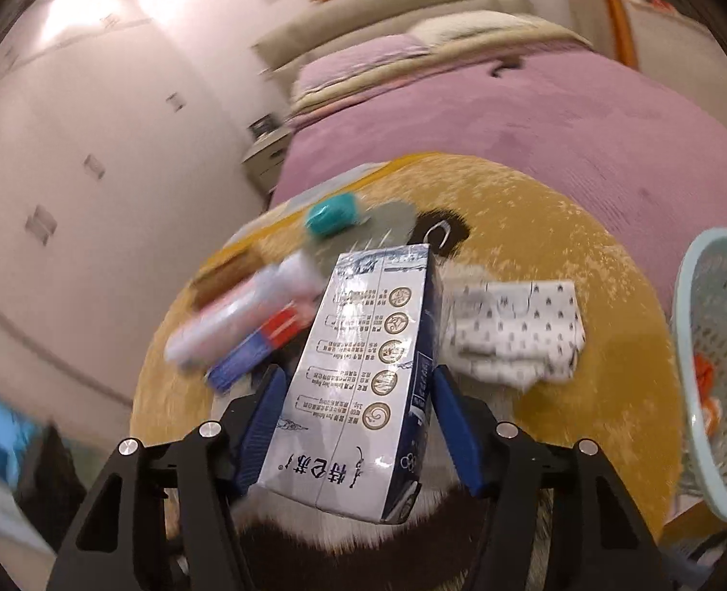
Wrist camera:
Give me the depth of point (x=465, y=225). (in centimetres)
22.4 centimeters
I'm trying to figure out if point (x=372, y=104) or point (x=250, y=295) is closer to the camera. Which?
point (x=250, y=295)
What's the camera's distance to point (x=144, y=275)? (in centimetres)
100.9 centimeters
Is point (x=494, y=447) or is point (x=242, y=68) the farther one from the camera?
point (x=242, y=68)
How far off is point (x=311, y=520) from whoever took this picture? (in centimetres)
15.4 centimeters
